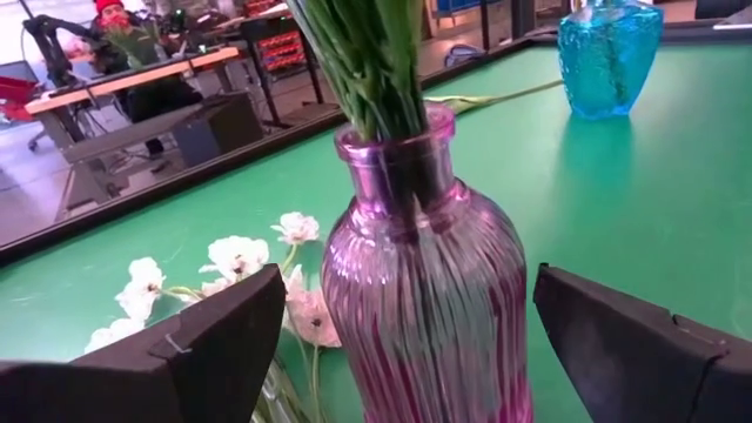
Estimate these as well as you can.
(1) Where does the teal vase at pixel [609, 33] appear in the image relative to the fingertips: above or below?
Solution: above
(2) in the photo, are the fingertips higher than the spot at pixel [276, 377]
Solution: yes
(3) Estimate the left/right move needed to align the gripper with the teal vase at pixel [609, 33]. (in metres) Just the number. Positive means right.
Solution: 0.193
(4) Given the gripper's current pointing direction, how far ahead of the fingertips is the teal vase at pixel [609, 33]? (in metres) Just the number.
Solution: 0.273
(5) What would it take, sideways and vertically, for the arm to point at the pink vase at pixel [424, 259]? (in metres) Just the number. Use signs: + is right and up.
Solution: [0.001, 0.014]
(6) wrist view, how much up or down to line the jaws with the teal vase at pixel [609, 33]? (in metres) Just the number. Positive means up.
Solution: 0.093
